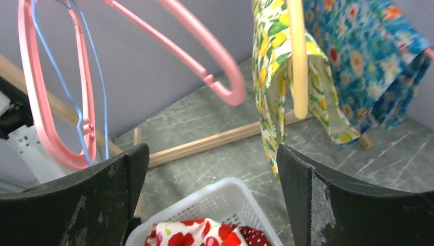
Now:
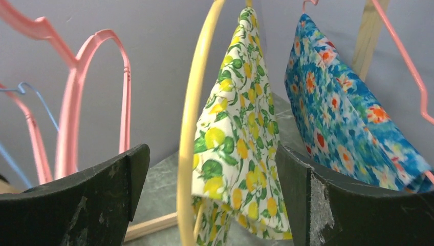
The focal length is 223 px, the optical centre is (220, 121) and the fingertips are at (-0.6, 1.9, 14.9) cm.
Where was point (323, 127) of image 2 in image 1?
[338, 41]
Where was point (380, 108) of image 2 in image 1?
[396, 6]
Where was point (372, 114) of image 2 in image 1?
[388, 12]
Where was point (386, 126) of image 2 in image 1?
[399, 20]
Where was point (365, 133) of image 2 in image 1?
[379, 31]
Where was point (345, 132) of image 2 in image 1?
[360, 36]
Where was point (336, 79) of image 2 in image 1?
out of view
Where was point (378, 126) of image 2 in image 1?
[392, 22]
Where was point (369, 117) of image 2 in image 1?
[384, 16]
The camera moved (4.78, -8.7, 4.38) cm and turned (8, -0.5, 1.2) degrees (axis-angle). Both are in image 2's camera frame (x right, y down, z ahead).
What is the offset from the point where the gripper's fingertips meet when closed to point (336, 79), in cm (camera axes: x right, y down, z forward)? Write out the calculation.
Match in image 1: out of view, so can't triangulate
Depth: about 30.7 cm
Right of the camera: about 16.1 cm
Down from the camera: about -5.9 cm
Offset = (right, down, depth) - fingertips = (16.1, -5.9, 30.7) - (-0.6, 1.9, 14.9) = (16.7, -7.8, 15.8) cm
Between the fingers? no
